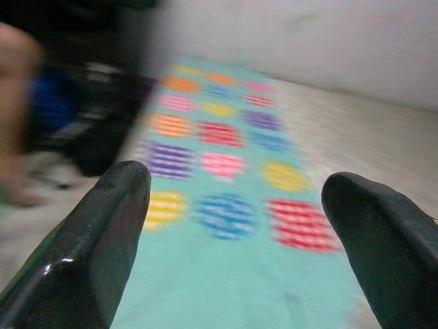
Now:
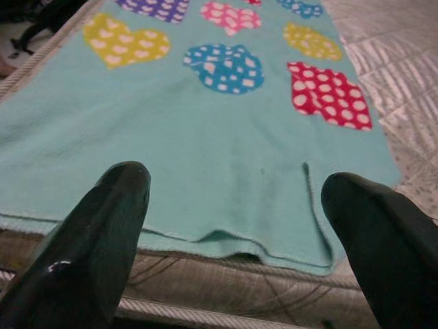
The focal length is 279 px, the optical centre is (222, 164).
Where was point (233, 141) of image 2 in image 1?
[240, 283]
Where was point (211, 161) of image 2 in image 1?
[228, 303]
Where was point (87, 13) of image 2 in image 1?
hidden
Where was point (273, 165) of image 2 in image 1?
[269, 299]
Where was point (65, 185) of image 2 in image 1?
out of view
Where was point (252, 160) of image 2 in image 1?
[255, 297]
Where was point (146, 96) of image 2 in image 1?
[177, 255]
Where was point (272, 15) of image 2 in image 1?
[251, 155]
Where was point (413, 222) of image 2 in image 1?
on the gripper
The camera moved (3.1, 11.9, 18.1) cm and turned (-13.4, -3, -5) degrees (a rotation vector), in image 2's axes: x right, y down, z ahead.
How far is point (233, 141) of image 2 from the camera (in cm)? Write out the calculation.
Match in image 1: (240, 283)
Lens distortion: small
Without the rotation = (240, 283) rotated by (13.4, 3, 5) degrees = (246, 214)
Shift in y = 214 − 141 = 73 px
Pixels from centre = 214 − 164 = 50 px
Depth = (focal length × move down − pixels from centre × move ahead) ÷ shift = (279 × 11.9 − 50 × 18.1) ÷ 73 = (3320.1 − 905) ÷ 73 = 2415.1 ÷ 73 = 33.1 cm
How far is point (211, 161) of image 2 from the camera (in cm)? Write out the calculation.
Match in image 1: (228, 303)
Lens distortion: small
Without the rotation = (228, 303) rotated by (13.4, 3, 5) degrees = (233, 230)
Shift in y = 230 − 161 = 69 px
Pixels from centre = 230 − 164 = 66 px
Depth = (focal length × move down − pixels from centre × move ahead) ÷ shift = (279 × 11.9 − 66 × 18.1) ÷ 69 = (3320.1 − 1194.6) ÷ 69 = 2125.5 ÷ 69 = 30.8 cm
